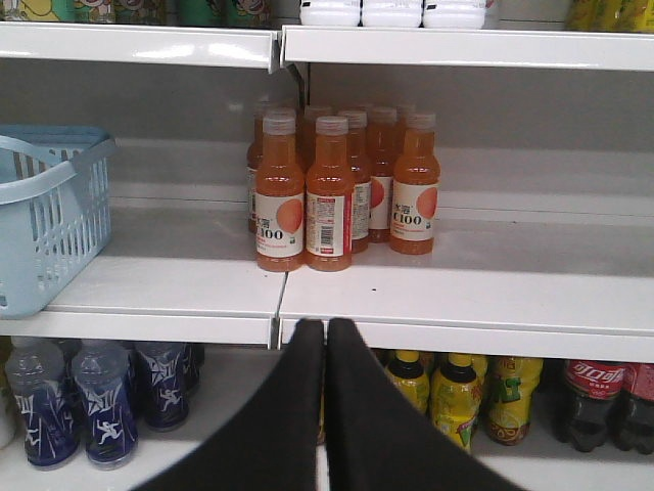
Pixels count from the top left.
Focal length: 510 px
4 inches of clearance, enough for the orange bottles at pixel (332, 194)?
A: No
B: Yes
B
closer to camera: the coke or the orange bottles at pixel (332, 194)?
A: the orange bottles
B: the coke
A
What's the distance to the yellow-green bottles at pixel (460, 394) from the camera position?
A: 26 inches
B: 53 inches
A
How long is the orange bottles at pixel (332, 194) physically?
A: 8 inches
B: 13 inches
A
